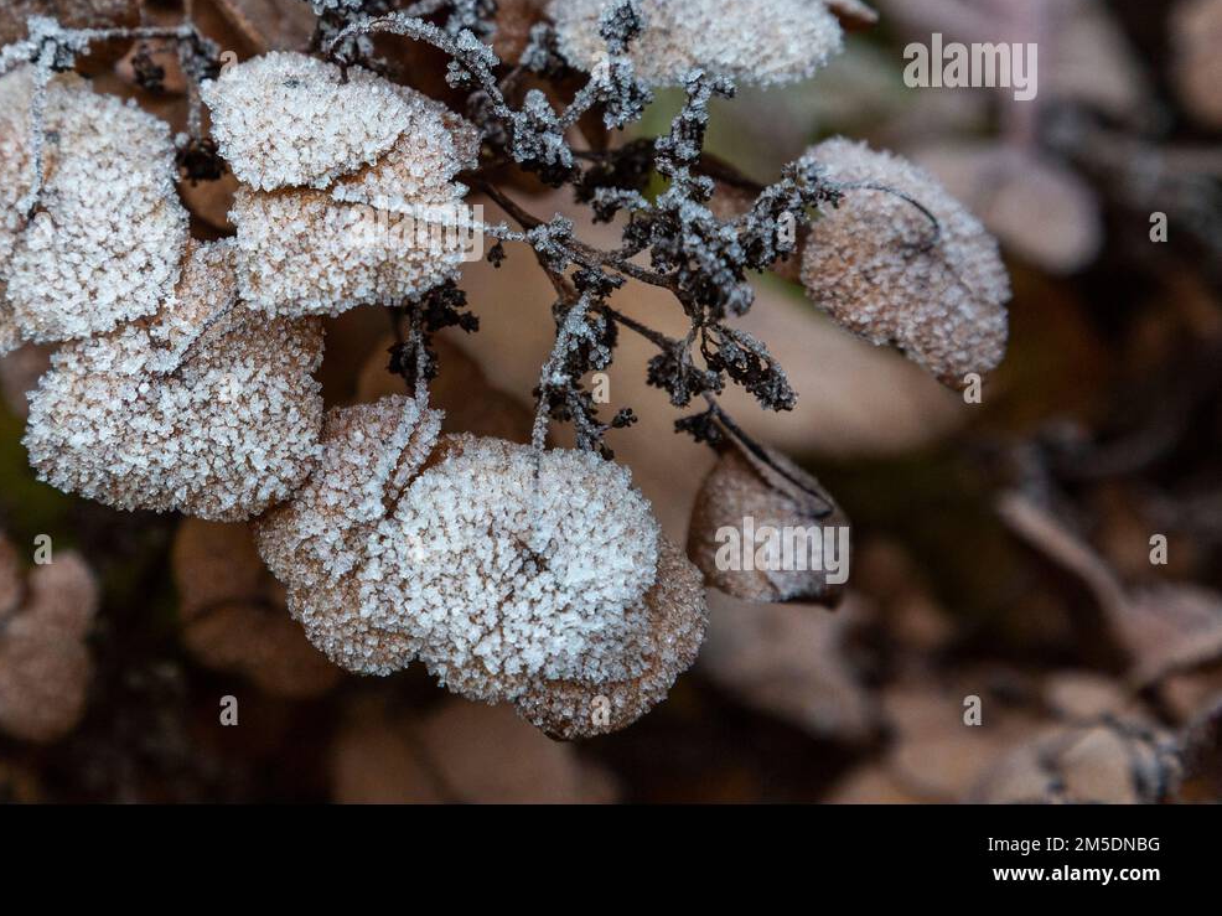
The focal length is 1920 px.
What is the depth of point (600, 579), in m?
0.11
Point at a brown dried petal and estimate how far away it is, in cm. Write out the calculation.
Pixel: (905, 264)
Edges: (812, 151), (992, 367)
Size in pixels = sqrt((992 - 812)^2 + (367 - 151)^2) = 281 px
Actual size: about 1.7 cm
Depth = focal length * actual size / size in pixels = 1920 * 1.7 / 281 = 11.6 cm
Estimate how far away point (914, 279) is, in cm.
11.6
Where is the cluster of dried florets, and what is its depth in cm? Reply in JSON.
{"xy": [388, 210], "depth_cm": 10.8}
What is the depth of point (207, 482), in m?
0.11
